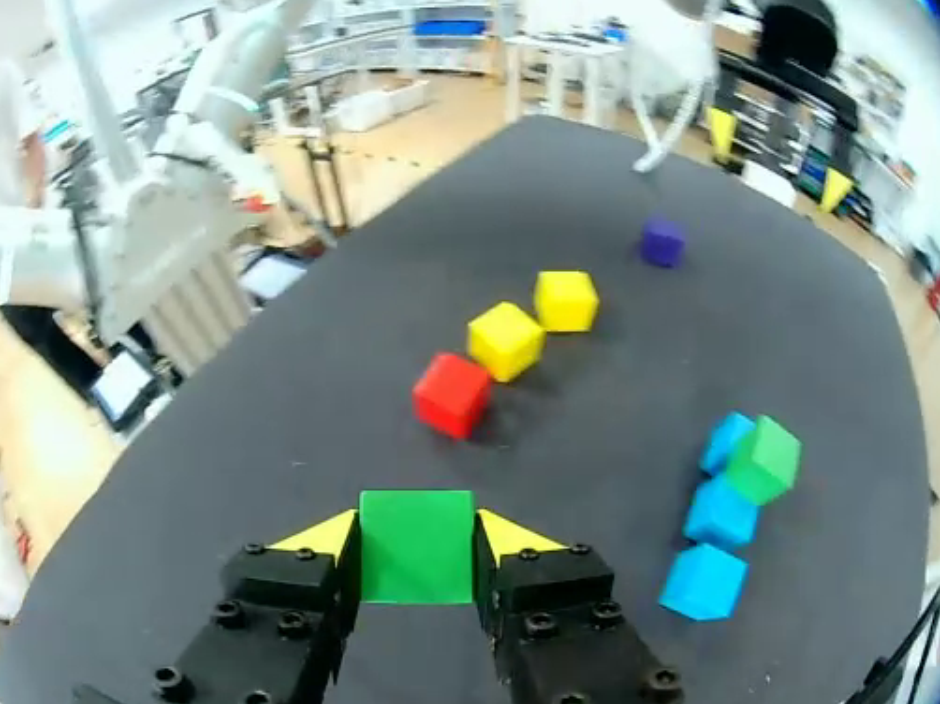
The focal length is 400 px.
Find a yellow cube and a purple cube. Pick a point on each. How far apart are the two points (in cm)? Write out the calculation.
Yellow cube: pixel (504, 337), depth ≈ 22.2 cm
Purple cube: pixel (663, 244), depth ≈ 28.6 cm
Gap in the image plane ≈ 18.2 cm
Depth gap = 28.6 − 22.2 = 6.4 cm
Distance = √(gap in the image plane² + depth gap²) = √(18.2² + 6.4²) = 19.3 cm
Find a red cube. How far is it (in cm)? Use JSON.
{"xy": [450, 396], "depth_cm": 20.3}
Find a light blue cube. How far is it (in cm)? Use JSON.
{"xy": [733, 427], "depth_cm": 17.8}
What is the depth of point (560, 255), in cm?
31.1
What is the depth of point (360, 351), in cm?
26.3
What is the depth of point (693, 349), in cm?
24.5
